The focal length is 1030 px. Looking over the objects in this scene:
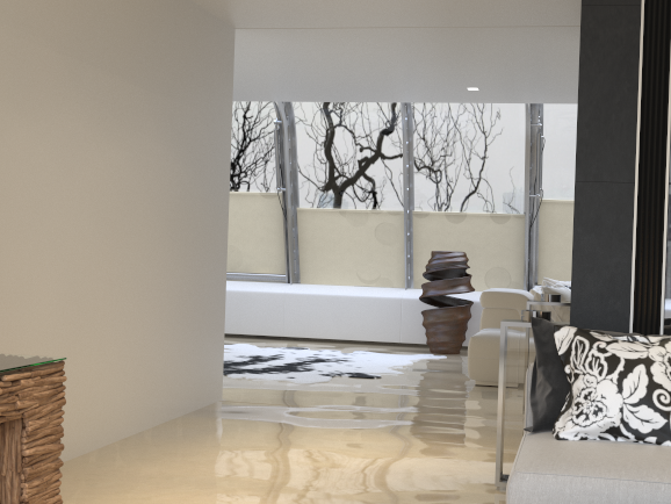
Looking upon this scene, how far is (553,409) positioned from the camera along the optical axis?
14.6ft

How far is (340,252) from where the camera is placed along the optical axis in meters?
13.6

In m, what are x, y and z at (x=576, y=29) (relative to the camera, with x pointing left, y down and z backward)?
(-1.79, -1.65, -7.57)

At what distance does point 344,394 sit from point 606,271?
3.93 m

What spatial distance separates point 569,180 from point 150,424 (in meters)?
7.44

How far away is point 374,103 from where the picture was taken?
12.8 meters

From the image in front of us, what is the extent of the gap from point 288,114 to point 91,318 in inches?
299

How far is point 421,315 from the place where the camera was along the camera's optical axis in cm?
1292

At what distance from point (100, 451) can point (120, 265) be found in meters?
1.10

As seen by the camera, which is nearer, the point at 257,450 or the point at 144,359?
the point at 257,450

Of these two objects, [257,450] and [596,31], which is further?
[257,450]

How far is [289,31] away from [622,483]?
5.29 meters

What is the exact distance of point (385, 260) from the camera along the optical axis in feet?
44.1

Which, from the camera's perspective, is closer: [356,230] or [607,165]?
[607,165]

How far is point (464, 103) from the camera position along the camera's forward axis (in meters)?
12.6

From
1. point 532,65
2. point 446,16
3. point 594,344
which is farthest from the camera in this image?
point 532,65

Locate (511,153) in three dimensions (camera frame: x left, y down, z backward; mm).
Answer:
(-2190, -1221, -12733)

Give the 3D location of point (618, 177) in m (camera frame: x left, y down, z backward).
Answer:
(-1.40, -0.37, -5.04)

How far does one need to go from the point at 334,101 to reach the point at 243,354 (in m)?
3.06

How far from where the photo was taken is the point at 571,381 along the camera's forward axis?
439 centimetres

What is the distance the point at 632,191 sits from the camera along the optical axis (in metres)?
5.02

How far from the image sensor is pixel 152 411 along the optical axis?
680 cm

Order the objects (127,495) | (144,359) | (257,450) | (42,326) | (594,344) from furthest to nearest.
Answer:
(144,359) → (257,450) → (42,326) → (127,495) → (594,344)
